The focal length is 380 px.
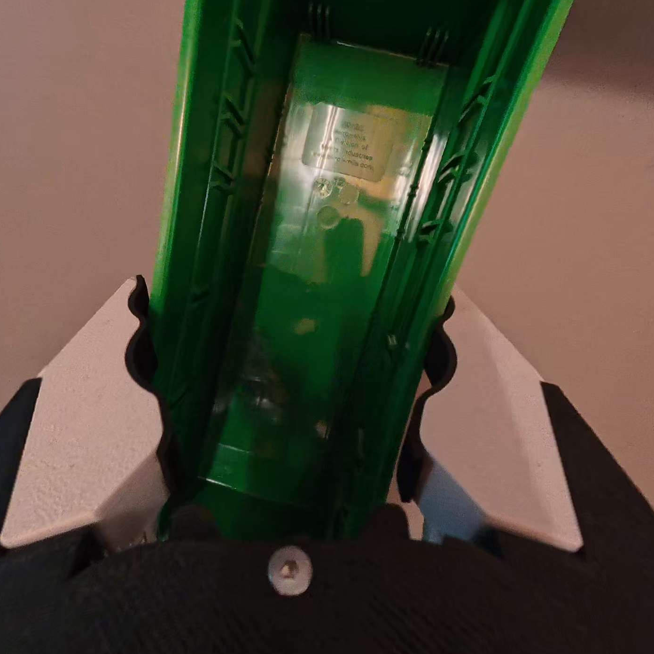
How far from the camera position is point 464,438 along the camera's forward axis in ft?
0.250

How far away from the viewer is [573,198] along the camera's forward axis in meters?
0.267

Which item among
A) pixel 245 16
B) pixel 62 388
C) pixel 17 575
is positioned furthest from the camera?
pixel 245 16

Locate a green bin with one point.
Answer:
(352, 148)

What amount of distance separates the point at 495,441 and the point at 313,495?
165 millimetres

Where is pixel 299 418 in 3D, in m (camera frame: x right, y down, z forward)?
(-0.017, 0.050, 0.210)

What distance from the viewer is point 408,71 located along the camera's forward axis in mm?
175

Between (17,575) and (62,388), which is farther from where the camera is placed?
(62,388)

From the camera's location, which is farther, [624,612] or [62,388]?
[62,388]

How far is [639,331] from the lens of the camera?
285 mm

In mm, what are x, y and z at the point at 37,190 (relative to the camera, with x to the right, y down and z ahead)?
(-246, -116, 291)

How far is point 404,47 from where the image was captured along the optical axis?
0.563 feet

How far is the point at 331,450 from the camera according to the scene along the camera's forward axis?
21.2 centimetres

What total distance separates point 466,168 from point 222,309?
114 mm

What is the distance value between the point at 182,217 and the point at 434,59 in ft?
0.463

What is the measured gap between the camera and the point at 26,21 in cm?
26.1

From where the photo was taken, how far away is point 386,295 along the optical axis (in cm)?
18.1

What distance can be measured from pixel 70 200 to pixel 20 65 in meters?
0.111
